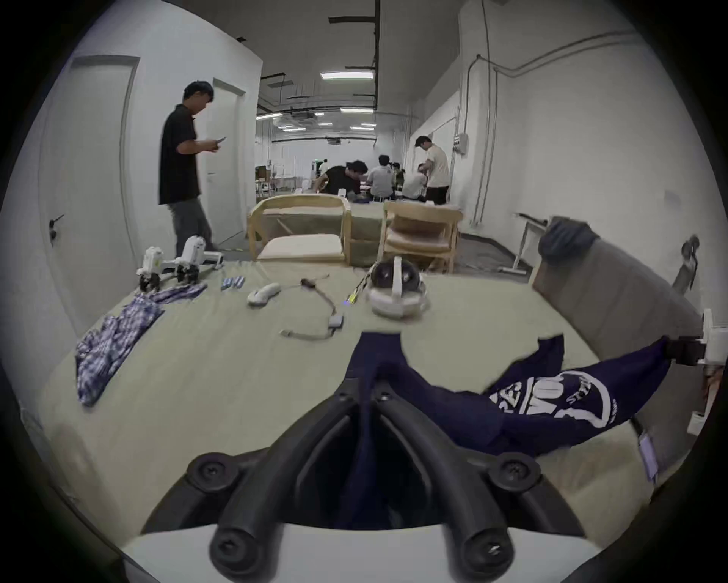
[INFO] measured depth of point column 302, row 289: 73 cm
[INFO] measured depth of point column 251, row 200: 311 cm
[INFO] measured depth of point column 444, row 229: 156 cm
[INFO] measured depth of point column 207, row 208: 209 cm
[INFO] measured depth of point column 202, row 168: 180 cm
